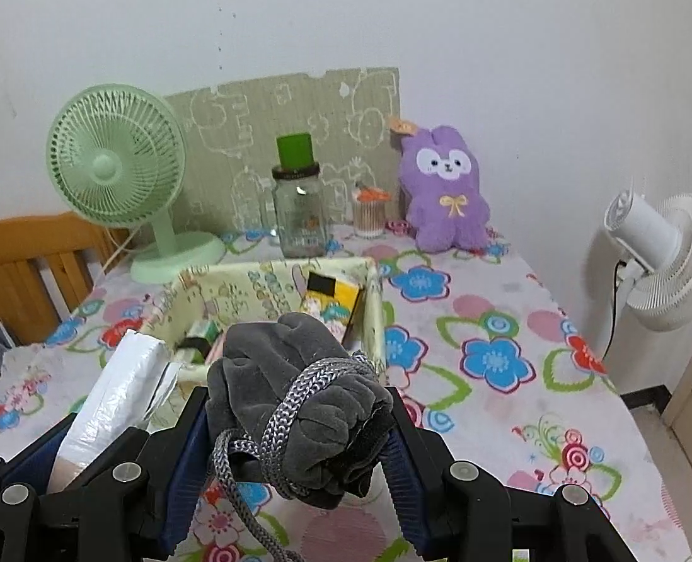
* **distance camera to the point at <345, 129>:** 643 mm
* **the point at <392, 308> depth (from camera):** 465 mm
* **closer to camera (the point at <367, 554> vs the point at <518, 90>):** The point at <367, 554>
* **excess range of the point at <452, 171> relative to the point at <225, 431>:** 483 mm
